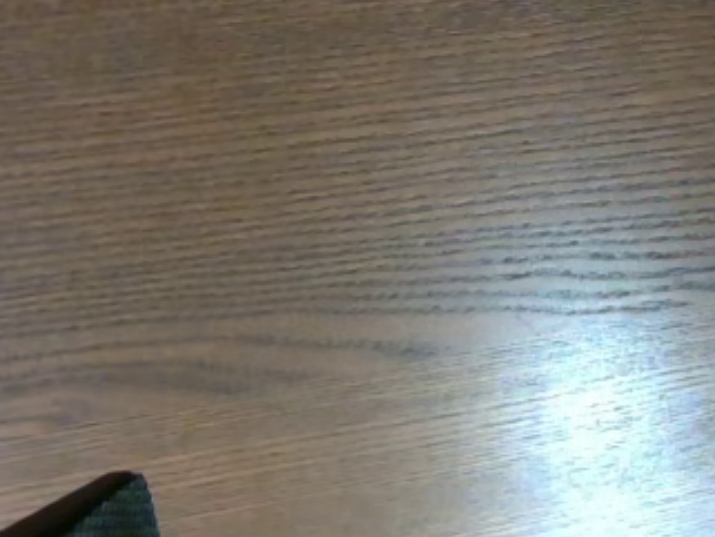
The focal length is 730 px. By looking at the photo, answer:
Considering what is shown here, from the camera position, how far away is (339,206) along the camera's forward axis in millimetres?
186

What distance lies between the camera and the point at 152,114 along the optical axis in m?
0.175

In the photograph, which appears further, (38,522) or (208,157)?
(208,157)

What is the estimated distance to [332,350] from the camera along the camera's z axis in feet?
0.667

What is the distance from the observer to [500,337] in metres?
0.203

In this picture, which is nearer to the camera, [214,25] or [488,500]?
[214,25]

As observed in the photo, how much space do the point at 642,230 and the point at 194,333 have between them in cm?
12.3

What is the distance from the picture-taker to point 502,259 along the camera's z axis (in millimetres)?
193

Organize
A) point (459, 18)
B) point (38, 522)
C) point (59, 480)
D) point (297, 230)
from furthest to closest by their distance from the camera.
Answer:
point (59, 480)
point (297, 230)
point (459, 18)
point (38, 522)

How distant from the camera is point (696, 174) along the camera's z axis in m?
0.184

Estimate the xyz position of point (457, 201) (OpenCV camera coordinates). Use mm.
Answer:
(26, -17, 186)

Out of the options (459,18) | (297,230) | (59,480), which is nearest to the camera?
(459,18)

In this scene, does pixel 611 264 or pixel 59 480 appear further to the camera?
pixel 59 480

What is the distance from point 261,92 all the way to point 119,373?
0.084m

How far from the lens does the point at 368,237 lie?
190 mm

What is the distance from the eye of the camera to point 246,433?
21.3 cm

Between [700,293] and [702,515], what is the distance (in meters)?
0.089

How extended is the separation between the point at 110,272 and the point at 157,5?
6.6cm

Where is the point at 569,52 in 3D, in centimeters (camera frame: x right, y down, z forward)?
(5.2, -5.3, 17.0)

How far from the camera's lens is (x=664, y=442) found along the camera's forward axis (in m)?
0.222

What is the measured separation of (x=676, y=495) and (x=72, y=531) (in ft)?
0.678

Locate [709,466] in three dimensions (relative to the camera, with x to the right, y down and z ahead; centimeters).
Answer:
(11.8, 6.7, 22.7)
